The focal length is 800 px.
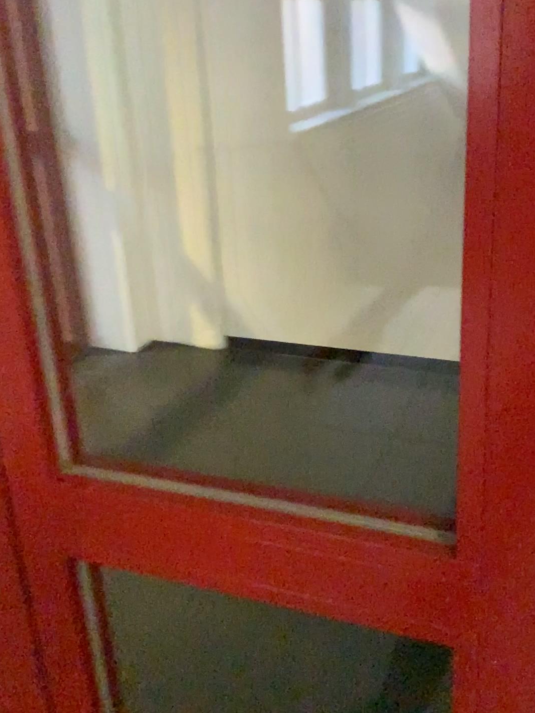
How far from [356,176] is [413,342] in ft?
2.47

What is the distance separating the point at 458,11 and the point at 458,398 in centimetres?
273

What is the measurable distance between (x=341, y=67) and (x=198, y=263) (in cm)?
116

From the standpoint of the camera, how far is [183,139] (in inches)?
143

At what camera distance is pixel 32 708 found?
0.98 metres

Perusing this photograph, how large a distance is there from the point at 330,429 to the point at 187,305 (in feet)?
3.89

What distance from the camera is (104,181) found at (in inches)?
147

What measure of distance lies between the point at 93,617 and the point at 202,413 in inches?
95.3

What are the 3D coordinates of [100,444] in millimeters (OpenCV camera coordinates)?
(-650, 342, 3170)

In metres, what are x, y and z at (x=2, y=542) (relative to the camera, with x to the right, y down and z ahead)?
(-0.29, 0.20, 0.89)

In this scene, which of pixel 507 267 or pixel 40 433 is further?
pixel 40 433

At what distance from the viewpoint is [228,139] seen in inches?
140

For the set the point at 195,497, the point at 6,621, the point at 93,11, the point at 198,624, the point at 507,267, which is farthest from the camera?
the point at 93,11

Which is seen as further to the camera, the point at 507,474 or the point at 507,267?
the point at 507,474

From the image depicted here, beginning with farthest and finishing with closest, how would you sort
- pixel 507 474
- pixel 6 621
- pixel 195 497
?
pixel 6 621
pixel 195 497
pixel 507 474

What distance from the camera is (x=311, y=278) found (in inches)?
144

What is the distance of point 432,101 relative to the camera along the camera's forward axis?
313cm

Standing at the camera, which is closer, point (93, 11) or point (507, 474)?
point (507, 474)

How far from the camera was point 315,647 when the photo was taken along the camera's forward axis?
6.88 feet

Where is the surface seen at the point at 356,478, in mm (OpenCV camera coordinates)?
(308, 418, 2767)

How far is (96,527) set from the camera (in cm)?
81

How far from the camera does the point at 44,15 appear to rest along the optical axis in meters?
3.42

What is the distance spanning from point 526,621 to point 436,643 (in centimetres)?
9
